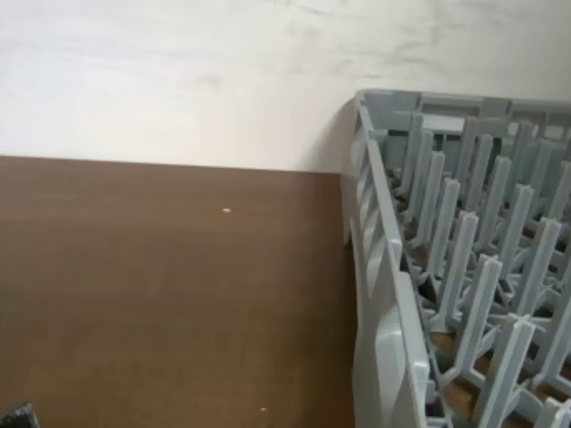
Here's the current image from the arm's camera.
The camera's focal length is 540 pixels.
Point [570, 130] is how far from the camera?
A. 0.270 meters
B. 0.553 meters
B. 0.553 meters
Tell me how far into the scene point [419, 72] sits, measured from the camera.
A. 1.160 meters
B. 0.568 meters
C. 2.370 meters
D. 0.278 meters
B. 0.568 meters
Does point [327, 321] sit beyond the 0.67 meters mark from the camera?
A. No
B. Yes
A. No
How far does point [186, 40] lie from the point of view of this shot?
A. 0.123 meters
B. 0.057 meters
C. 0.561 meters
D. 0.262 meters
C. 0.561 meters
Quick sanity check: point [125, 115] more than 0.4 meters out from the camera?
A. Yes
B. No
A. Yes
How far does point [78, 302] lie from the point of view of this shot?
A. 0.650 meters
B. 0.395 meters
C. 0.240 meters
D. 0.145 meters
B. 0.395 meters
